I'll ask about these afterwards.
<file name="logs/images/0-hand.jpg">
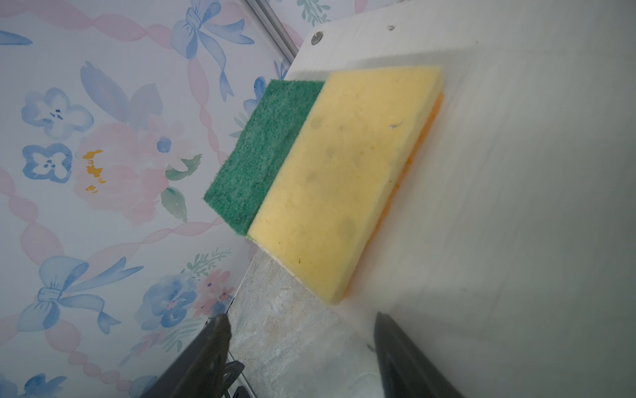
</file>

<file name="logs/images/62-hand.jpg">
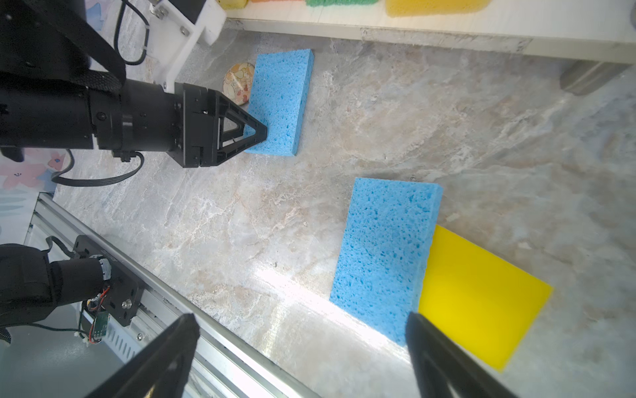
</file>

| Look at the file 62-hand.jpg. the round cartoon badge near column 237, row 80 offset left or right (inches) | left: 3.4 |
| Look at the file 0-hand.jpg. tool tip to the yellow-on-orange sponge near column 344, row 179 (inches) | 2.6 |
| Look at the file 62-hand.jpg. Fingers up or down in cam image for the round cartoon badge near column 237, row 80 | up |
